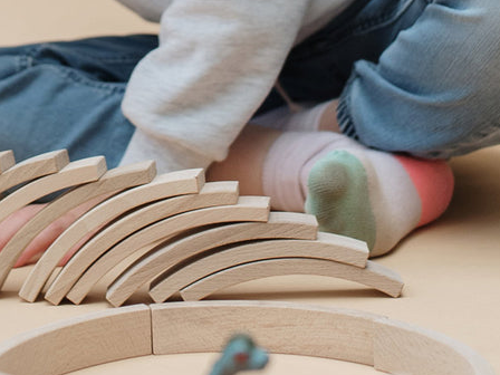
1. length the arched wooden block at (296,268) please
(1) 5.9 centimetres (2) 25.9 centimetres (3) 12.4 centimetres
(3) 12.4 centimetres
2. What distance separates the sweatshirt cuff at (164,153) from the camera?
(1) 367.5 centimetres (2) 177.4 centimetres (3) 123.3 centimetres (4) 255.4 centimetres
(3) 123.3 centimetres
